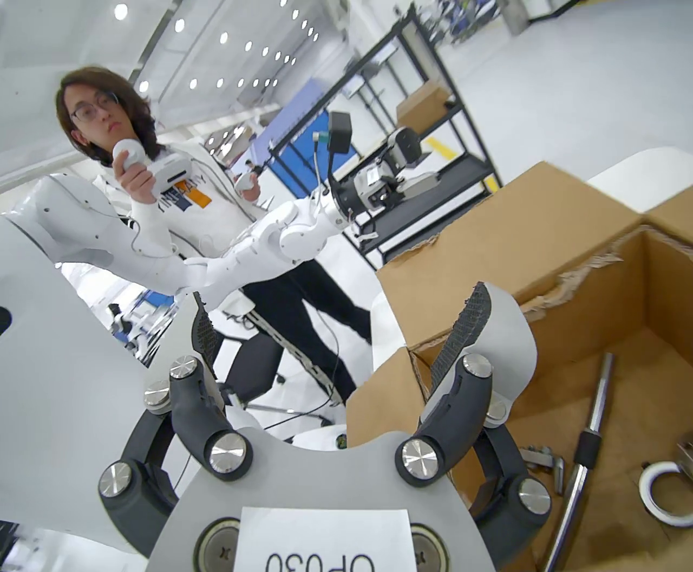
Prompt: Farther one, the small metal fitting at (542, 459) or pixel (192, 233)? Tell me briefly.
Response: I think pixel (192, 233).

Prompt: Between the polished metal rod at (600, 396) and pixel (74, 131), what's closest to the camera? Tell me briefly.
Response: The polished metal rod at (600, 396) is the nearer one.

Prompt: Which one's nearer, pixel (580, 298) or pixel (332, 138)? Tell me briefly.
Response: The nearer one is pixel (580, 298).

